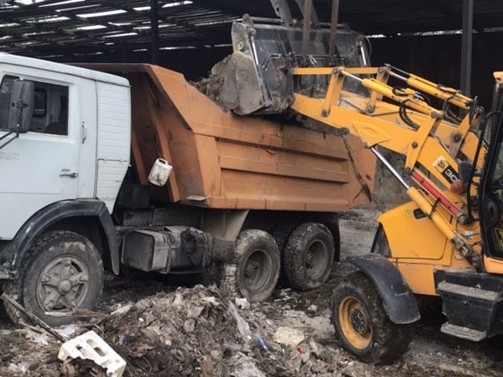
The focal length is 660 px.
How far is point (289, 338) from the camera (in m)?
5.246
